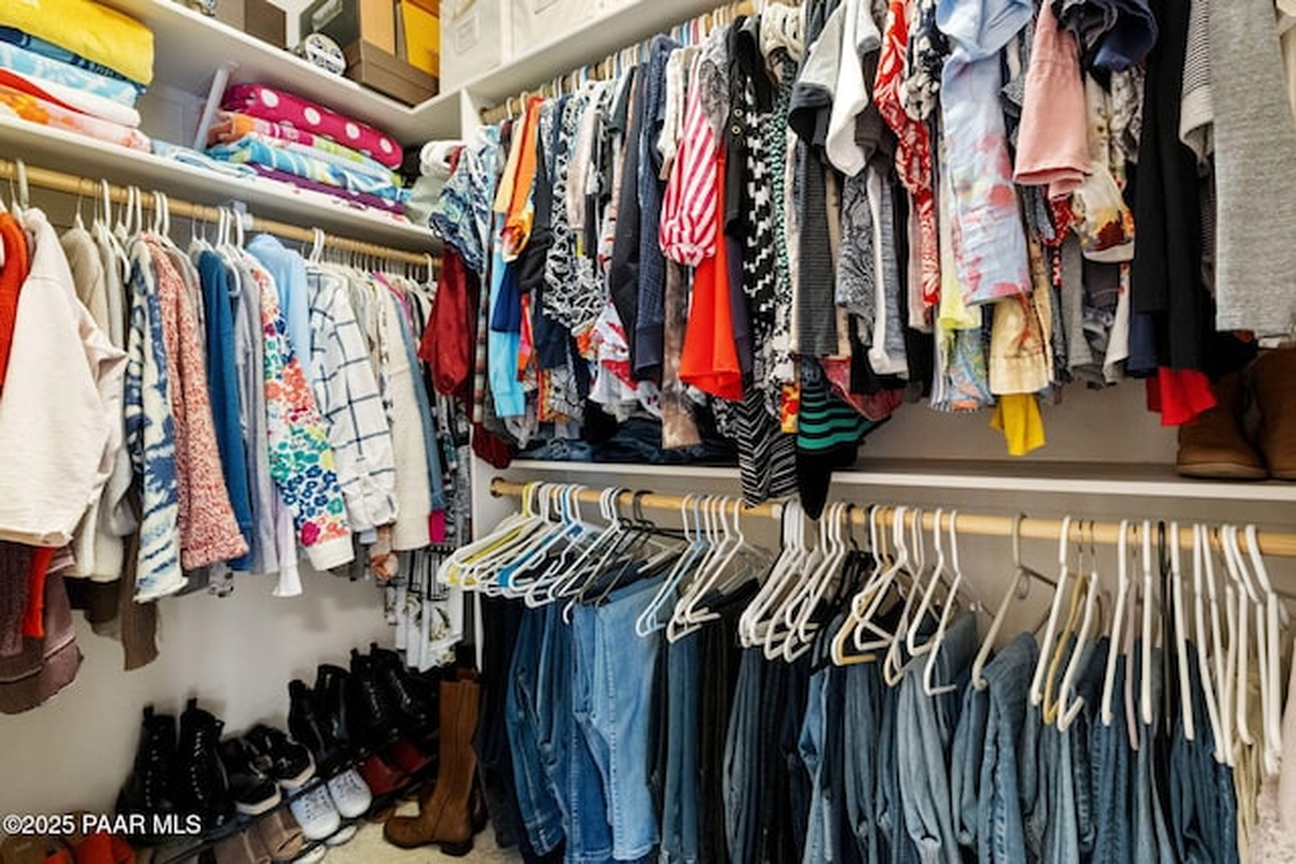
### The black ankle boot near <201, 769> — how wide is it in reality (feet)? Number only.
0.3

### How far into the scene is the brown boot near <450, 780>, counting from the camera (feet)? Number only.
5.0

